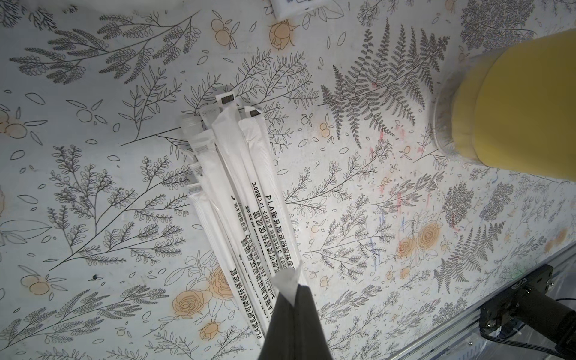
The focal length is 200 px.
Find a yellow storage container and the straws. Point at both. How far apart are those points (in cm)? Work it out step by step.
Yellow storage container: at (513, 102), depth ≈ 15.9 cm
Straws: at (246, 192), depth ≈ 17.2 cm
Offset in the image plane ≈ 22.2 cm
Depth offset = 17.2 - 15.9 = 1.3 cm
Straight-line distance = sqrt(offset in the image plane^2 + depth offset^2) = sqrt(22.2^2 + 1.3^2) = 22.2 cm
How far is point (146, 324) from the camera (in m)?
0.181
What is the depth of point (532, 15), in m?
0.244
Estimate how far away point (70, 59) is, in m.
0.126
